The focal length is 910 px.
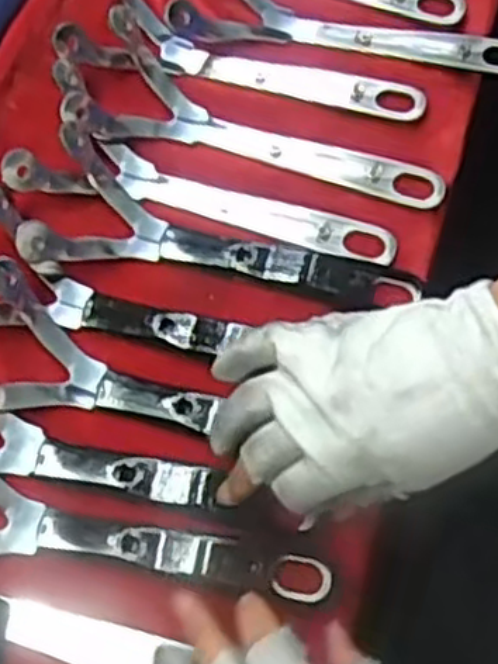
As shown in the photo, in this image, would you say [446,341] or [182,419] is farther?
[182,419]

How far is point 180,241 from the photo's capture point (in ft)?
1.728

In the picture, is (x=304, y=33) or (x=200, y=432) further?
(x=304, y=33)

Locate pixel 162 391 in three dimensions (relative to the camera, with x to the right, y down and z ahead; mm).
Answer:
(-46, 32, 485)

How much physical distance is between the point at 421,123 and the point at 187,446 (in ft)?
0.806

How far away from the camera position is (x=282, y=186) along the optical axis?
1.787 feet

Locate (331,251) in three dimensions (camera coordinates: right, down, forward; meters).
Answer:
(0.046, -0.046, 0.527)

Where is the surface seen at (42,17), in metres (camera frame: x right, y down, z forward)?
(-0.132, -0.200, 0.578)

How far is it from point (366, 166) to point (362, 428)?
0.219 m

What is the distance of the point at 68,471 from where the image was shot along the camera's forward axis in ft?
1.521

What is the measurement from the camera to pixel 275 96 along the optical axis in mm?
571

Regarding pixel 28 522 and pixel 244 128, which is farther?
pixel 244 128

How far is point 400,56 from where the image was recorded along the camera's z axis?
1.926 ft

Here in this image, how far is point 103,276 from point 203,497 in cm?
14.2

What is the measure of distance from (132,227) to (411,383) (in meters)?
0.218

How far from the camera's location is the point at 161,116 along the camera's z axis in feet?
1.839

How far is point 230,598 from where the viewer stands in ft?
1.449

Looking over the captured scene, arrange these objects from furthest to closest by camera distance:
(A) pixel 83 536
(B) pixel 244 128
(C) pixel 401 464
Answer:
(B) pixel 244 128
(A) pixel 83 536
(C) pixel 401 464

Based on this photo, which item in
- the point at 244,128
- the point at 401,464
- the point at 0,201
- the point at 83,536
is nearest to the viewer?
the point at 401,464

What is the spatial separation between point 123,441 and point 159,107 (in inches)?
8.38

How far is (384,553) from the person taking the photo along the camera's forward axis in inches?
20.38

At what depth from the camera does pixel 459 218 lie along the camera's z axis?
1.153m

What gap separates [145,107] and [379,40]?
15.6 centimetres
